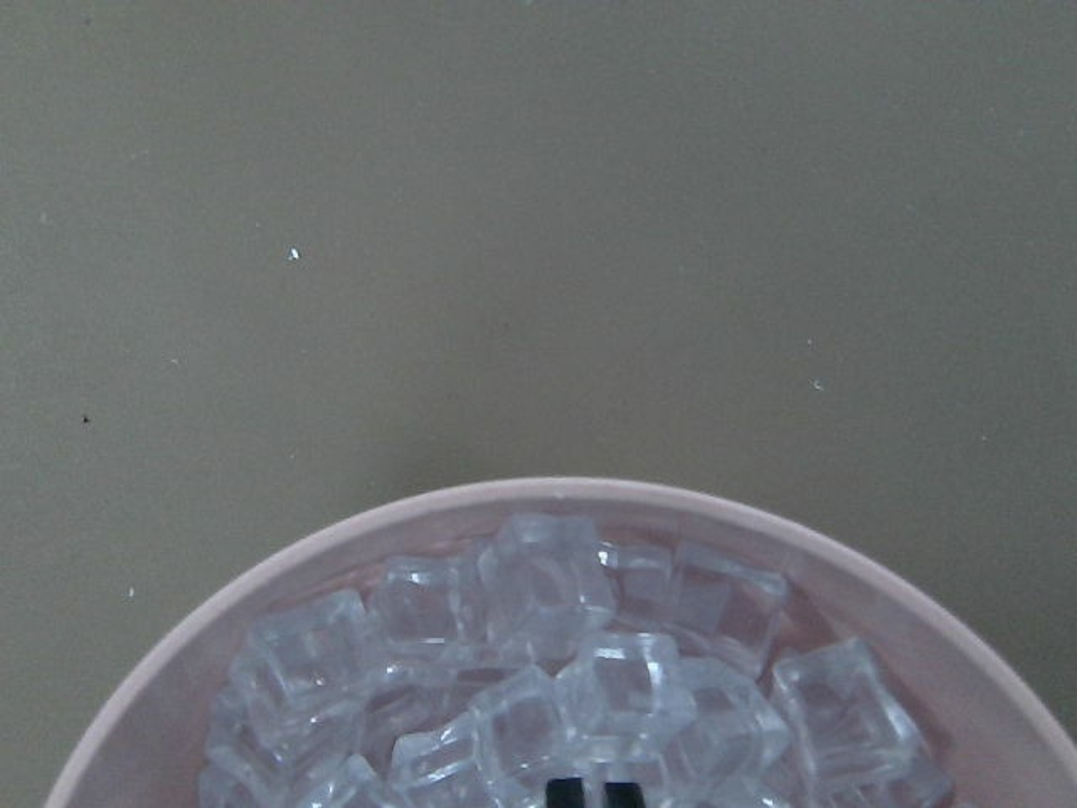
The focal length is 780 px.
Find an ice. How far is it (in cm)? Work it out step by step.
Position in the image: (727, 605)
Edges: (671, 589), (775, 629)
Size in the image = √((775 - 671)² + (629 - 589)²) = 111 px
Actual size ≈ 2.2 cm
Distance = focal length · actual size / size in the image = 780 · 2.2 / 111 = 15.5 cm
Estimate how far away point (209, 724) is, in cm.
14.7
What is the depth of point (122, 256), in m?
0.238
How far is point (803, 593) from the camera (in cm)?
15.4
